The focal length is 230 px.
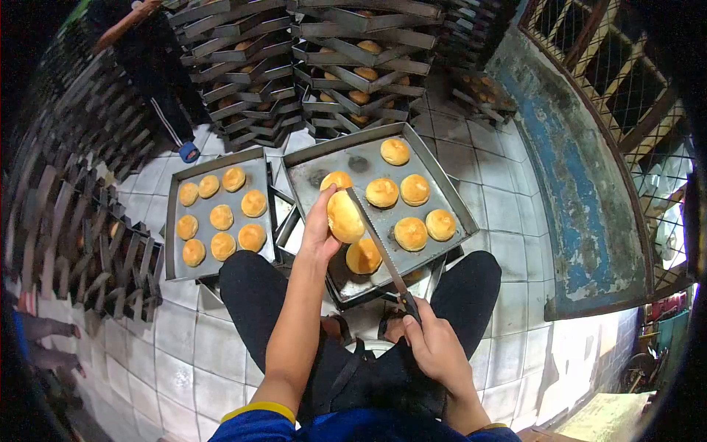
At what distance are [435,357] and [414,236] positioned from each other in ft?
1.18

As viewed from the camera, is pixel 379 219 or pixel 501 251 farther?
pixel 501 251

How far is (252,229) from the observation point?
0.69 meters

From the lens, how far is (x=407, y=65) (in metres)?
0.68

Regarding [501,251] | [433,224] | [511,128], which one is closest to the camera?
[433,224]

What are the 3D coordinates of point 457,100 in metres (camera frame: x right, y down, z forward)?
(0.793, -0.947, 1.434)

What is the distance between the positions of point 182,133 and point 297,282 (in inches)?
58.70

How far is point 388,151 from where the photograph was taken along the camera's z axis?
681 millimetres

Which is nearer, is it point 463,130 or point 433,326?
point 433,326

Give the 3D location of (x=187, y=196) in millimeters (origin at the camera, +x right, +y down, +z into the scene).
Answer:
(-641, -109, 716)

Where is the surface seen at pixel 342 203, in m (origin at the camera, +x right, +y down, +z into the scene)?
(-0.017, -0.034, 0.381)

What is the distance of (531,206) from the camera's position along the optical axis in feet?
3.96

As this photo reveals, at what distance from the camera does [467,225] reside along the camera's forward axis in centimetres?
64.0

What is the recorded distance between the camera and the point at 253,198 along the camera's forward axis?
723 mm

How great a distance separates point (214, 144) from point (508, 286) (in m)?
1.93

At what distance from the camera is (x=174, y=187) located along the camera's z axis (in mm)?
709

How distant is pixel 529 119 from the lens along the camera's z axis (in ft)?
4.00

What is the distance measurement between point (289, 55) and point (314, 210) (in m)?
0.86

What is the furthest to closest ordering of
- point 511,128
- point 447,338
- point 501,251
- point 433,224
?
point 511,128
point 501,251
point 433,224
point 447,338

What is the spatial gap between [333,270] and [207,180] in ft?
1.96

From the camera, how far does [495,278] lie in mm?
463

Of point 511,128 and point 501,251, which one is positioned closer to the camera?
point 501,251

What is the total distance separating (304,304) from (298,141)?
1.05 metres
